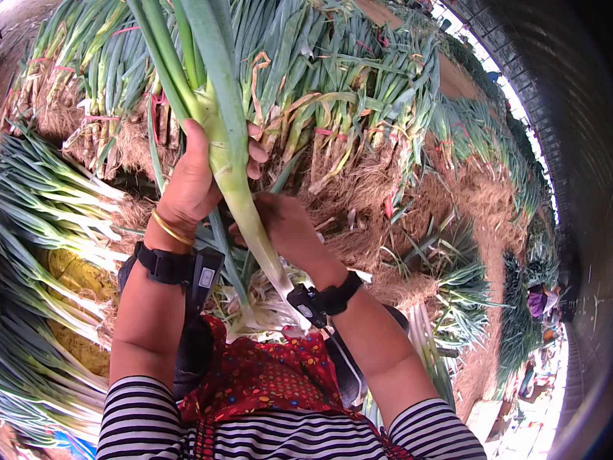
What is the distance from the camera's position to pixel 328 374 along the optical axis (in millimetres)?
438

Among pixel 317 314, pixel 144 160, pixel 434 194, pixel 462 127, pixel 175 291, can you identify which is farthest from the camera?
pixel 462 127

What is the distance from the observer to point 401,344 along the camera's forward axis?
27.8 centimetres

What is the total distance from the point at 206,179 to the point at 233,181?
0.027 meters

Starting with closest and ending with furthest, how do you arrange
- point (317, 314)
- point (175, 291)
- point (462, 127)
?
point (175, 291)
point (317, 314)
point (462, 127)

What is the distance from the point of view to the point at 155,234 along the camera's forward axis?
215 millimetres

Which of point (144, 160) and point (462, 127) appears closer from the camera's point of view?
point (144, 160)

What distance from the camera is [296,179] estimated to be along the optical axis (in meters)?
0.764

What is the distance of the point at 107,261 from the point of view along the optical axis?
55.0 centimetres

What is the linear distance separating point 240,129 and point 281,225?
0.128 m

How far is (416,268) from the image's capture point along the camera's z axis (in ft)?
3.902

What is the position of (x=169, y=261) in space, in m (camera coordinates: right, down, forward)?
(-0.148, 0.035, 0.222)

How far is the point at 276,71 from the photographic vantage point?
56.6 cm

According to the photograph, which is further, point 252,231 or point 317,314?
point 317,314

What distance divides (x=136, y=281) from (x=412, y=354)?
1.198ft

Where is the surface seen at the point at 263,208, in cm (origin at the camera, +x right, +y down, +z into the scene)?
(-5.3, -2.7, 28.8)

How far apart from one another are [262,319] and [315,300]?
0.409 m

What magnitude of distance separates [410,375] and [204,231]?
24.24 inches

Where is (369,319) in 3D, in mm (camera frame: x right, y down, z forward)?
(83, 115, 282)

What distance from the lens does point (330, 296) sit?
28.8 cm

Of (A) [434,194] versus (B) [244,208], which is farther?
(A) [434,194]

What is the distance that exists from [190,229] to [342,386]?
0.450 meters

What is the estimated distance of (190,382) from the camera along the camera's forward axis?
0.981 feet
